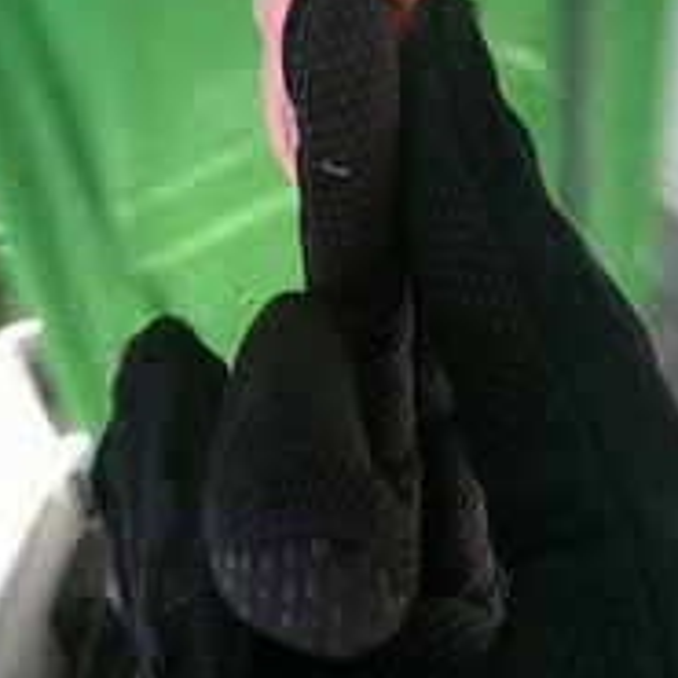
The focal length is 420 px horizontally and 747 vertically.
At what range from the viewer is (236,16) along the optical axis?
1.056 meters

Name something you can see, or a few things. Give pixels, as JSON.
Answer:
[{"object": "pink flower", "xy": [276, 67]}]

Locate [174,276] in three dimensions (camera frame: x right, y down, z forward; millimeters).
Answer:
(-503, -107, 1234)

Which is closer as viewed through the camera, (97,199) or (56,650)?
(97,199)

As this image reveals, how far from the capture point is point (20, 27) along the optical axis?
99.8cm

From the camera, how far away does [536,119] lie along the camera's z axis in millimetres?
1217

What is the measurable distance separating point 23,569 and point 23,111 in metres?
2.698

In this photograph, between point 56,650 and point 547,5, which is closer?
point 547,5

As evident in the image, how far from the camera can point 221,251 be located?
4.072 ft

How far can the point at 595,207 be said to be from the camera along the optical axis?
1.300m

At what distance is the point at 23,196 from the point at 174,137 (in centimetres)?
41.8

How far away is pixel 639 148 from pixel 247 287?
117.4 centimetres

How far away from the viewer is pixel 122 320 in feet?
4.048

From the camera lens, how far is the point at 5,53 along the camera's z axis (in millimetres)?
1003

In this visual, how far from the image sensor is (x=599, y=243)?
1.339 meters

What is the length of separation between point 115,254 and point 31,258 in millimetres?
224

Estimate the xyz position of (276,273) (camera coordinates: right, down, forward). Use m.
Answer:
(-0.198, -0.116, 1.296)

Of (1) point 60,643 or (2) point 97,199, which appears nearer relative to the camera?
(2) point 97,199
